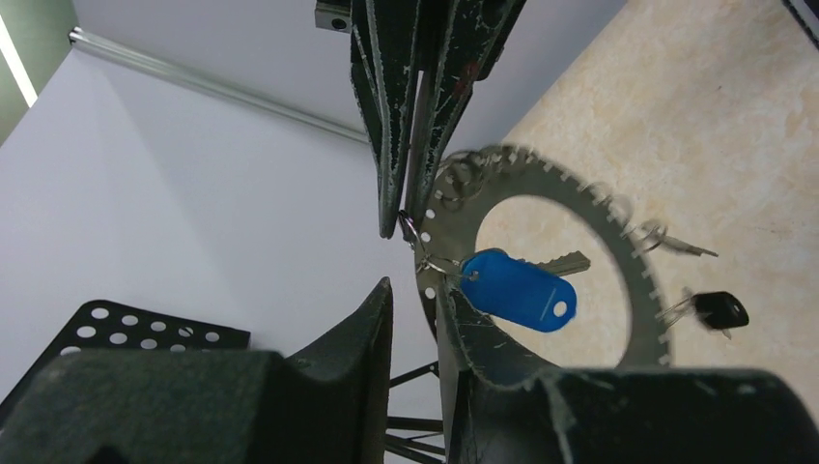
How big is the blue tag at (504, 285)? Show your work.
Actual size ≈ 4.5 cm
Edge pixels: (462, 271), (576, 310)
Size in pixels = √((576 - 462)² + (310 - 271)²) = 120 px
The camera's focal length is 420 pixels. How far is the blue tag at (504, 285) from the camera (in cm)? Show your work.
Distance from the camera = focal length · actual size / size in pixels = 420 · 4.5 / 120 = 15.8 cm
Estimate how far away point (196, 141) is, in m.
0.900
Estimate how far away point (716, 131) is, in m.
0.482
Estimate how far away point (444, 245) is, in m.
0.161
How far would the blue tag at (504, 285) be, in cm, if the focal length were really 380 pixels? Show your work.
Distance from the camera = focal length · actual size / size in pixels = 380 · 4.5 / 120 = 14.2 cm
